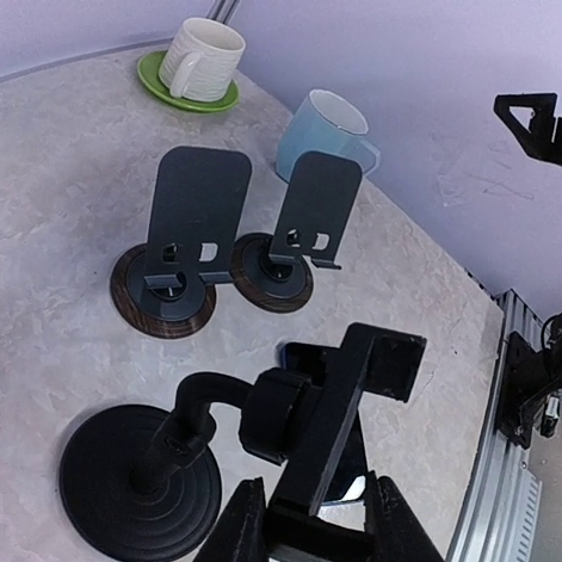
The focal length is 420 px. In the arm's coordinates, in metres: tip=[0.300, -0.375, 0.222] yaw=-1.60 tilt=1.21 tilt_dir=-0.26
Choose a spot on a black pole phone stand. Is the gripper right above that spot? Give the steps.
Black pole phone stand: at (164, 279)
Spot straight below the gripper: (315, 495)
Offset right in the image ≈ -0.032 m
Offset up in the image ≈ 0.170 m
Image right, in the arm's axes = (cos(yaw), sin(yaw)) = (cos(-1.60), sin(-1.60)) = (-0.029, -1.000)
Image up, in the arm's axes = (-sin(yaw), cos(yaw)) = (1.000, -0.029)
Move = offset right × image right + offset up × image up = -0.032 × (-0.029, -1.000) + 0.170 × (1.000, -0.029) = (0.171, 0.027) m
Target = tip + move = (0.300, -0.375) + (0.171, 0.027) = (0.471, -0.348) m
Distance to move = √(0.171² + 0.027²) = 0.173 m
Lined up (within 0.02 m)? 0.173 ≥ 0.02, so no
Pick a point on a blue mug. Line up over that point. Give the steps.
Blue mug: at (328, 124)
Spot straight below the gripper: (315, 495)
Offset right in the image ≈ 0.083 m
Offset up in the image ≈ 0.394 m
Image right, in the arm's axes = (cos(yaw), sin(yaw)) = (cos(-1.60), sin(-1.60)) = (-0.029, -1.000)
Image up, in the arm's axes = (-sin(yaw), cos(yaw)) = (1.000, -0.029)
Move = offset right × image right + offset up × image up = 0.083 × (-0.029, -1.000) + 0.394 × (1.000, -0.029) = (0.392, -0.094) m
Target = tip + move = (0.300, -0.375) + (0.392, -0.094) = (0.692, -0.469) m
Distance to move = √(0.392² + (-0.094)²) = 0.403 m
Lined up to begin with (within 0.02 m)? 0.403 ≥ 0.02, so no
